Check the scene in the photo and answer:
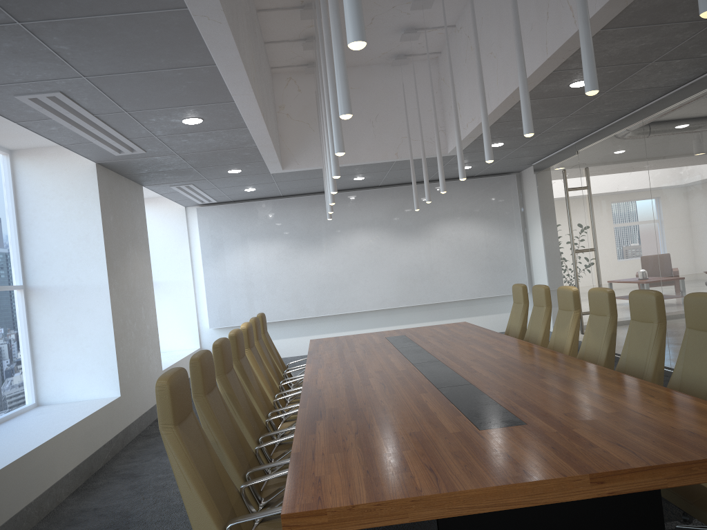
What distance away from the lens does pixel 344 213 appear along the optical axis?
12.5m

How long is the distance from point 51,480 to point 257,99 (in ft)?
13.0

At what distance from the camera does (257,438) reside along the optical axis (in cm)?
461

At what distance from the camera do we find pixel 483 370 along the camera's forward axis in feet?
16.4

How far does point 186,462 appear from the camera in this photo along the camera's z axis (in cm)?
302

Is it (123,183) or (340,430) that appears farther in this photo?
(123,183)

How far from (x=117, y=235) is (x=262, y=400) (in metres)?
3.71

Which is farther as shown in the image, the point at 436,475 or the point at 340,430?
the point at 340,430

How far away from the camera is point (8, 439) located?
5764 millimetres

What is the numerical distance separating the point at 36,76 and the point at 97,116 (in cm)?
115

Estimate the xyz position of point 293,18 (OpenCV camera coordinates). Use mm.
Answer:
(-734, -3034, 7526)

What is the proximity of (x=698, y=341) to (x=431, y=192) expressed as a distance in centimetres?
863

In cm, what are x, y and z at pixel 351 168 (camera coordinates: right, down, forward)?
(-4, -159, 1004)

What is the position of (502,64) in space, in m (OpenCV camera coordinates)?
(1.60, -2.16, 6.60)

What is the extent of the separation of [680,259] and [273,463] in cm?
593

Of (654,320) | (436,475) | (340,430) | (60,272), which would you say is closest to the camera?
(436,475)

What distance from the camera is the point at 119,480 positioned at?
6.11 m

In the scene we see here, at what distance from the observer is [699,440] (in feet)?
9.01

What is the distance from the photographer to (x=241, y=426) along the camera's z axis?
4568mm

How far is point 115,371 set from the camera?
7.54 metres

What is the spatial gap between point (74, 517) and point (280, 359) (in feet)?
11.3

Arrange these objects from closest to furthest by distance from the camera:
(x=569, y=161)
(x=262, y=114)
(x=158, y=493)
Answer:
(x=158, y=493) < (x=262, y=114) < (x=569, y=161)

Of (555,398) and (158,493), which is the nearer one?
(555,398)
